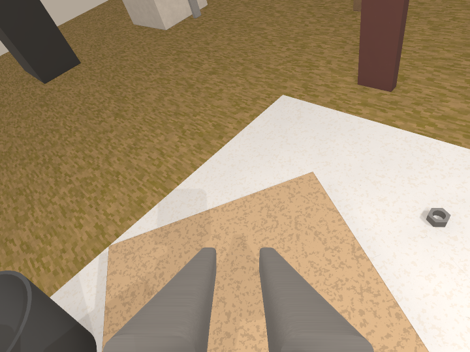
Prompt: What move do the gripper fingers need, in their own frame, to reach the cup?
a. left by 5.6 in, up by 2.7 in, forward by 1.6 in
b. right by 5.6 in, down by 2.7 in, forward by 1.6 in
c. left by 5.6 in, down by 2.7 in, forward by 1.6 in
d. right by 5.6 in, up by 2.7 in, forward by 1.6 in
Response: c

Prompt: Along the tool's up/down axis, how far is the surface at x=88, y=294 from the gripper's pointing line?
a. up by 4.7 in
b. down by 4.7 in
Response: b

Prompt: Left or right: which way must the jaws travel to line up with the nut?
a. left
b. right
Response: b

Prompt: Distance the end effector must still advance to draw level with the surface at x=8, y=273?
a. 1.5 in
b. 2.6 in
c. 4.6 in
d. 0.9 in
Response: b

